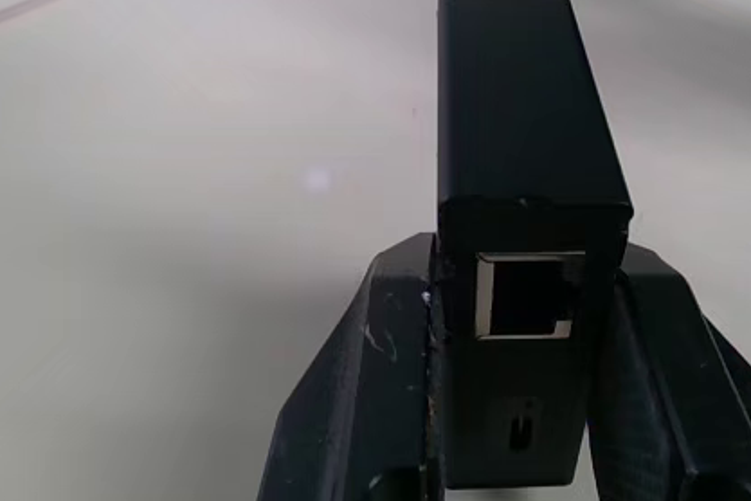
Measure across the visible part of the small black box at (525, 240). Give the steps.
Physical size ≈ 1.9 cm
Opposite edges: (439, 239), (624, 243)
Apparent size = sqrt((624 - 439)^2 + (243 - 239)^2) = 185 px
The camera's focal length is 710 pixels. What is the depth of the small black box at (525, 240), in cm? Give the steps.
Depth = focal length * physical size / apparent size = 710 * 1.9 / 185 = 7.3 cm
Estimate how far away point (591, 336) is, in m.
0.08
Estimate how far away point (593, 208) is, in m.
0.07
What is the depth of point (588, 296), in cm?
7.8
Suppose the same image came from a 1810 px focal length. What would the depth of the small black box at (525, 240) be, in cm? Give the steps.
Depth = focal length * physical size / apparent size = 1810 * 1.9 / 185 = 18.6 cm
